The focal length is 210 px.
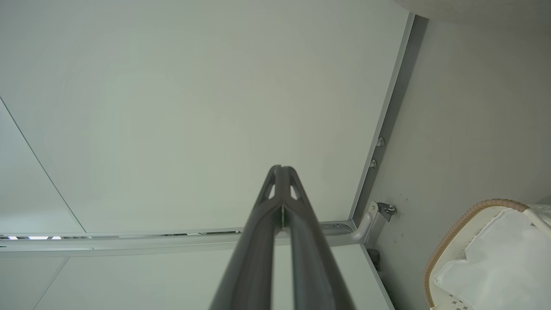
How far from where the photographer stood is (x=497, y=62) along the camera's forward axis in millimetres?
412

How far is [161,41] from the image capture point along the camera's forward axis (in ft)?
1.799

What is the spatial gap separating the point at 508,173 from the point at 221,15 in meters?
0.730

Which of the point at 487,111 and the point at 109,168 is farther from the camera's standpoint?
the point at 109,168

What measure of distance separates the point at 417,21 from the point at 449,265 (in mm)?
664

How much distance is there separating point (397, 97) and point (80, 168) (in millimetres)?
1125

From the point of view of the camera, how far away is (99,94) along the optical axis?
0.590 meters

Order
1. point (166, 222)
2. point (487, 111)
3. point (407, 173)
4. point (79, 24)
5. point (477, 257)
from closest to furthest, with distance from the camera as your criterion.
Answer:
point (477, 257) < point (487, 111) < point (79, 24) < point (407, 173) < point (166, 222)

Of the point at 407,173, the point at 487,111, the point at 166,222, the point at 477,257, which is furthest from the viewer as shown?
the point at 166,222

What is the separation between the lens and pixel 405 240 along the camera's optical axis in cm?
70.6

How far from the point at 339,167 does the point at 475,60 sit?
48.7 cm

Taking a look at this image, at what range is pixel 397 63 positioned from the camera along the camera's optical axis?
62.5 centimetres

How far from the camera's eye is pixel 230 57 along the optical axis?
23.06 inches

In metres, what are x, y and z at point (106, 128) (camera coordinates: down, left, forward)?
(-0.079, 0.523, 0.642)

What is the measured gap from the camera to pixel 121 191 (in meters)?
0.771

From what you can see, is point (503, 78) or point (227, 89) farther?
point (227, 89)

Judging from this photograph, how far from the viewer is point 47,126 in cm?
61.8

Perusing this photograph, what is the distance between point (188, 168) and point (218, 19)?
48.1cm

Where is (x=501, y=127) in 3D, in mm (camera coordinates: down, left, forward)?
(-54, -460, 411)

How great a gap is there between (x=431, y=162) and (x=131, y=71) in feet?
2.886

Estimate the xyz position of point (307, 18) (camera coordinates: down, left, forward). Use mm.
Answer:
(-358, -84, 550)

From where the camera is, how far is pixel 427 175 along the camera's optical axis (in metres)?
0.608

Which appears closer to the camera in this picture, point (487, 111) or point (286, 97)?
point (487, 111)
